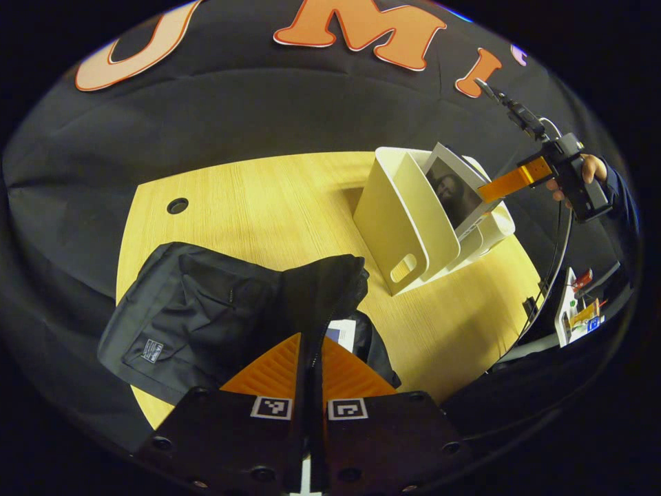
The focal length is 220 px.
Which object, pixel (233, 401) or pixel (312, 89), has more distance to the camera? -> pixel (312, 89)
Give me the range from the camera to pixel (290, 340). -> 12.4cm
Pixel (326, 215): more than 90cm from the lens or not? -> nope
